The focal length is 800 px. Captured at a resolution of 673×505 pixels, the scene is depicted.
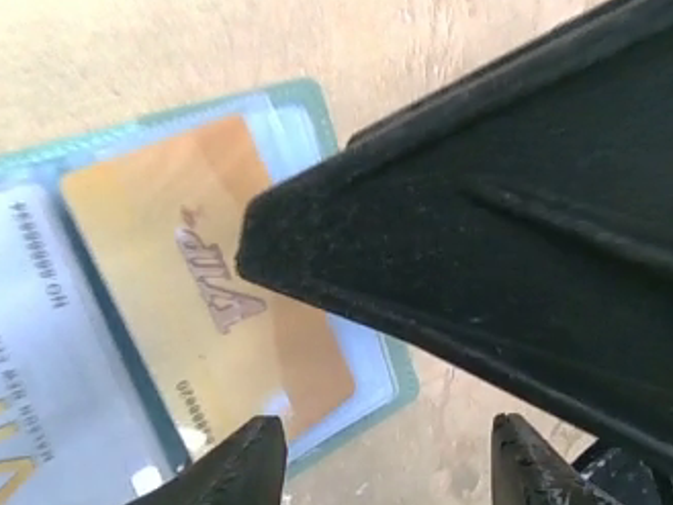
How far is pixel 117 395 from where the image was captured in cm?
19.8

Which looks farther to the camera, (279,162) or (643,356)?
(279,162)

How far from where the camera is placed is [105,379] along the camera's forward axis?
0.20m

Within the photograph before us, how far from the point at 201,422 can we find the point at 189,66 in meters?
0.10

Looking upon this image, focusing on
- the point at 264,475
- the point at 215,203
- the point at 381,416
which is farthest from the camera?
the point at 381,416

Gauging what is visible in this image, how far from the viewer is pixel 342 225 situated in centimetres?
11.4

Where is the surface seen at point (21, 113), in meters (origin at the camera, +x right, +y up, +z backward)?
(-0.073, 0.032, -0.198)

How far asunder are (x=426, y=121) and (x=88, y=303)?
119 millimetres

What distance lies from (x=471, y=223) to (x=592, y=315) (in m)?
0.02

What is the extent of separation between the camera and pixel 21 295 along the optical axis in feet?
0.62

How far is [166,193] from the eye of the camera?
215 mm

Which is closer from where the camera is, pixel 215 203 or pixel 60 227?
pixel 60 227

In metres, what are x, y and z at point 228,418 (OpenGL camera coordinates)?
(-0.029, -0.045, -0.216)

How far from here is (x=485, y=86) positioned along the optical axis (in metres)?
0.10

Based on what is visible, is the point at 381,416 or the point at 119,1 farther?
the point at 381,416

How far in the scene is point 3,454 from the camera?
0.18 meters

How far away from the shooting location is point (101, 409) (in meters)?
0.20

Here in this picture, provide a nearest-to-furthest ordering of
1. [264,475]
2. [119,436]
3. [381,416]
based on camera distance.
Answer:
[264,475], [119,436], [381,416]

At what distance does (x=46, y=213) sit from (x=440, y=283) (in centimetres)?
11.9

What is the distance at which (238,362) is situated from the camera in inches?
8.66

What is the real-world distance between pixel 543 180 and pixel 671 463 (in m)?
0.04

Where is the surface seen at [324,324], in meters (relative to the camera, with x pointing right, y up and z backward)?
(-0.003, -0.021, -0.236)

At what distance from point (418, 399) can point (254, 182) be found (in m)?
0.09
